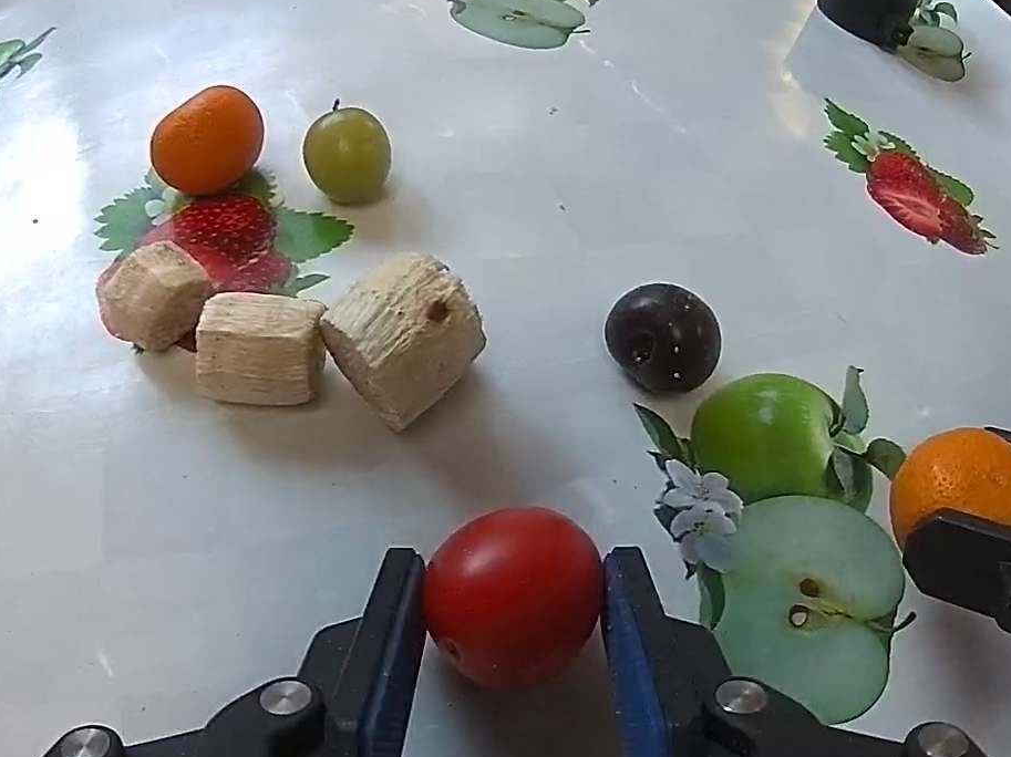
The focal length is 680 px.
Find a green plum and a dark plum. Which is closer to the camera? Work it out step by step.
Green plum: at (347, 155), depth: about 17.8 cm
Dark plum: at (661, 339), depth: about 15.4 cm
Comparison: 15.4 < 17.8
Answer: dark plum
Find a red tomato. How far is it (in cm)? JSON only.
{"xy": [508, 595], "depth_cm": 10.6}
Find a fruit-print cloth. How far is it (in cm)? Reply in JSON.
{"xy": [656, 164], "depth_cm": 21.8}
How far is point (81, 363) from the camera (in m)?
0.15
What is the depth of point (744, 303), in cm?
18.8
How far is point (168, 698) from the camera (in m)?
0.11
